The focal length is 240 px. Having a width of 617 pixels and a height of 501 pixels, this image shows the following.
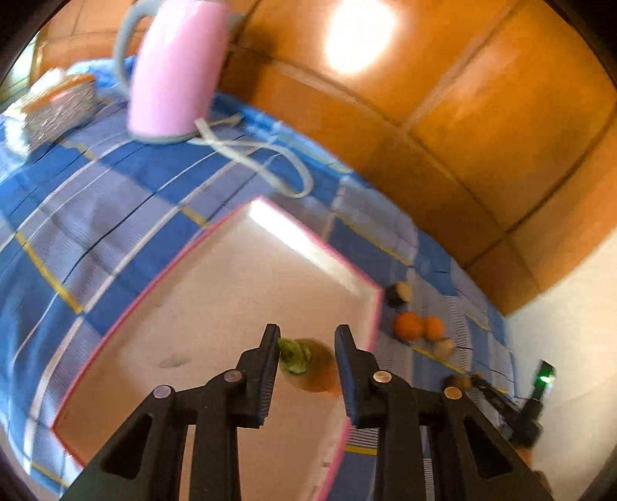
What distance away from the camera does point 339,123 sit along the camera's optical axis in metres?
0.389

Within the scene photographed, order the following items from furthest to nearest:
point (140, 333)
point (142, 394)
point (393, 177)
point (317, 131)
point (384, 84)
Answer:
point (393, 177) > point (317, 131) > point (384, 84) > point (140, 333) > point (142, 394)

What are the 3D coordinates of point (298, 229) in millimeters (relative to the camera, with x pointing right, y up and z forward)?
(-9, 43, 264)

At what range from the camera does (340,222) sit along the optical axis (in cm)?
35.9

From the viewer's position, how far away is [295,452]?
15.1cm

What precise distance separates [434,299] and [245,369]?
15.80 inches

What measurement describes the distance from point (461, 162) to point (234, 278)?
471 millimetres

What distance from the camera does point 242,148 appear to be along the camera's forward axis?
0.349 metres

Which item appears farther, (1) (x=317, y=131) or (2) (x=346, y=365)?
(1) (x=317, y=131)

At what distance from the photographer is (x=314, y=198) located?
35.8 centimetres

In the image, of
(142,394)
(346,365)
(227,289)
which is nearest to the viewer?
(346,365)

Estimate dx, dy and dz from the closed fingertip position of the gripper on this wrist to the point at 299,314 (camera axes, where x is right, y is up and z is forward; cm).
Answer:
(-0.6, -1.1, 10.2)

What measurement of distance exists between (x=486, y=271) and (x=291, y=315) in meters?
0.615

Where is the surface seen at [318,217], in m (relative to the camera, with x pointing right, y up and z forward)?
(0.017, 0.073, 0.335)

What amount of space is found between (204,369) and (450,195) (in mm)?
534

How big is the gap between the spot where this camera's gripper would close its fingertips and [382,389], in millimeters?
67

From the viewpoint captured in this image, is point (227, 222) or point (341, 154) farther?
point (341, 154)

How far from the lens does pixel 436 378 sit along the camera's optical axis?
0.284m

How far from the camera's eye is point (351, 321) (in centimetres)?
26.2

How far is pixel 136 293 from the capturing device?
0.534 feet

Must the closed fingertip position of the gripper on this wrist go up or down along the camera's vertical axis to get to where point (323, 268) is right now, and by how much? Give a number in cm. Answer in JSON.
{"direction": "up", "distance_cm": 3.5}

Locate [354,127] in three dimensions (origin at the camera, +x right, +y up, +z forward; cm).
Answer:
(9.3, 27.0, 39.1)

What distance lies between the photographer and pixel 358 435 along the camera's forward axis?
0.607ft

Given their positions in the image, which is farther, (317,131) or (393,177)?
(393,177)

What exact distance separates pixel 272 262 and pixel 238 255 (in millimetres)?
38

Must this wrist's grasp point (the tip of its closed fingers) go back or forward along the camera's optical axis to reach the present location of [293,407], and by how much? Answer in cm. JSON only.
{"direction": "forward", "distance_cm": 4.5}

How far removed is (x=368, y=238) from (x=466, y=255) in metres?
0.357
